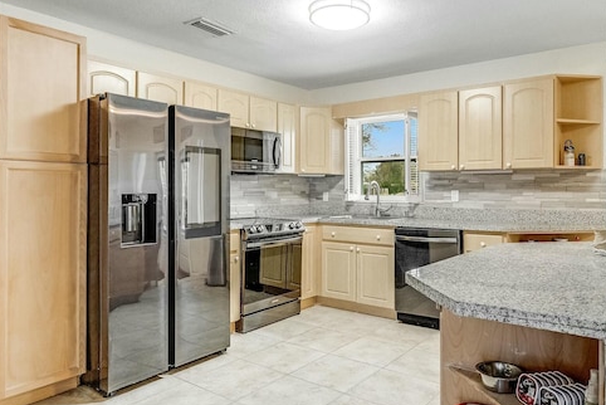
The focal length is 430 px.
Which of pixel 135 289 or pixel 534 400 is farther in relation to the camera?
pixel 135 289

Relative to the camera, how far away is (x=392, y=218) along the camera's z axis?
4.61 meters

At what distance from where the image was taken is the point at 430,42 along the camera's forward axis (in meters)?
3.55

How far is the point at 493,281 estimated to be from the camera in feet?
4.57

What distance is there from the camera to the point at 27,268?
2.61m

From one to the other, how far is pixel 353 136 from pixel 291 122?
0.85 metres

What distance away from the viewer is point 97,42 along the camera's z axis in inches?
138

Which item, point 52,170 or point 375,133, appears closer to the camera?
point 52,170

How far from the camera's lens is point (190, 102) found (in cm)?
380

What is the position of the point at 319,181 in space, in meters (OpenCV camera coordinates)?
(0.22, -0.27, 5.45)

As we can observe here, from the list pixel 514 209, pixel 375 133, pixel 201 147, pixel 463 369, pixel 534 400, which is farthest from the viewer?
pixel 375 133

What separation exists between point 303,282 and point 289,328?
63 centimetres

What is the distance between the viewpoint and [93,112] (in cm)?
287

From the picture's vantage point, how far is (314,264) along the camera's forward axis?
15.0 ft

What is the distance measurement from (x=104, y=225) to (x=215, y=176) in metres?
0.85

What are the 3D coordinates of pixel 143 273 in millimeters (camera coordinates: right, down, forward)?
(-1011, 452, 2892)

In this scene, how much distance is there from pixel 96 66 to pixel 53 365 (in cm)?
200

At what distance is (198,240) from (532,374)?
93.8 inches

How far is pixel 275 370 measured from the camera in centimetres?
305

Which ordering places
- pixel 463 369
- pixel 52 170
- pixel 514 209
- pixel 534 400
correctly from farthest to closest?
pixel 514 209 → pixel 52 170 → pixel 463 369 → pixel 534 400

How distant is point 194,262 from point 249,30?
6.02 ft

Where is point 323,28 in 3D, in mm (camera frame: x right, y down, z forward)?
(162, -1329, 3252)

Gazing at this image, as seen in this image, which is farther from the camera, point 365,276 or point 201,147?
point 365,276
